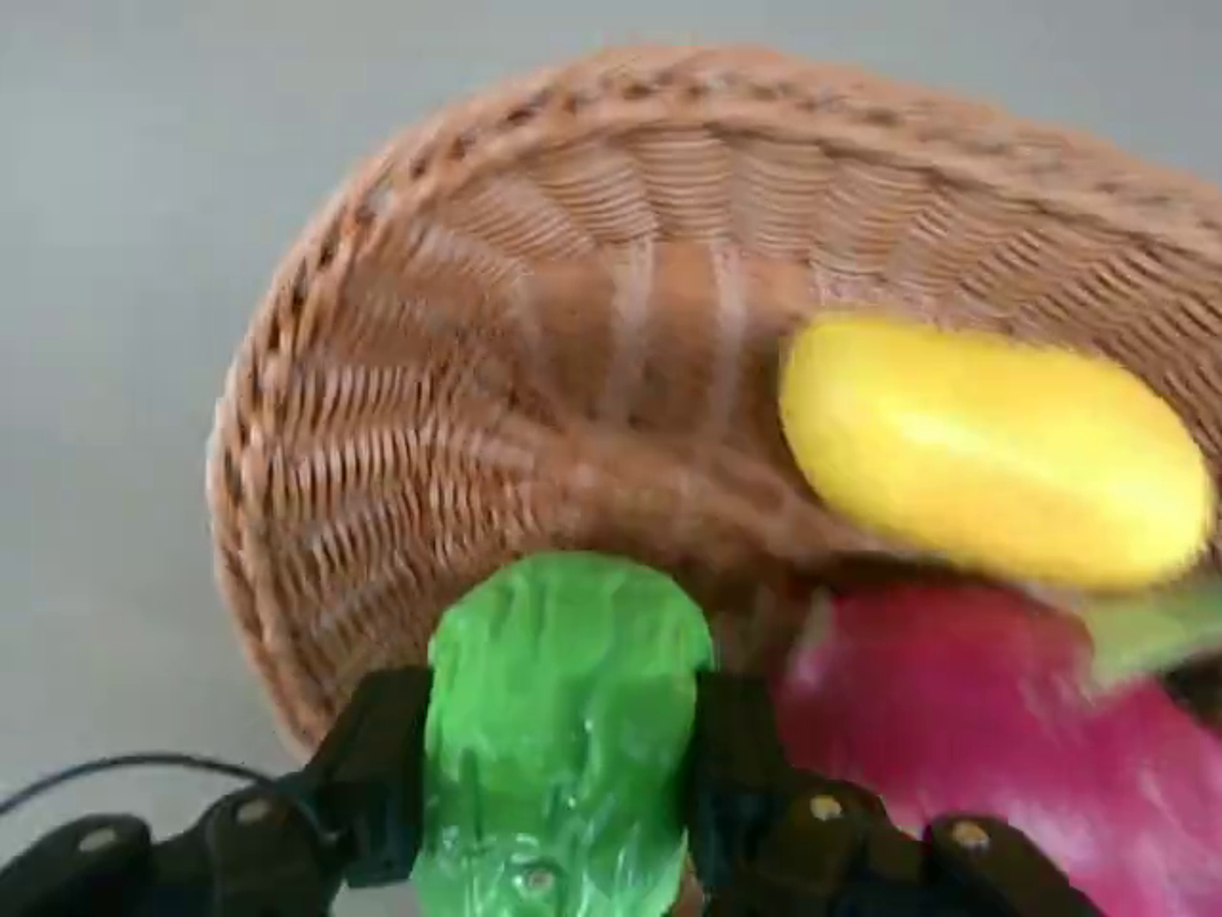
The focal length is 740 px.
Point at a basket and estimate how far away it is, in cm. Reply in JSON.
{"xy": [506, 358], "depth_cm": 24.1}
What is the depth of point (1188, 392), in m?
0.220
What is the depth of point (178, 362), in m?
0.252
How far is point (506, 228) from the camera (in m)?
0.201
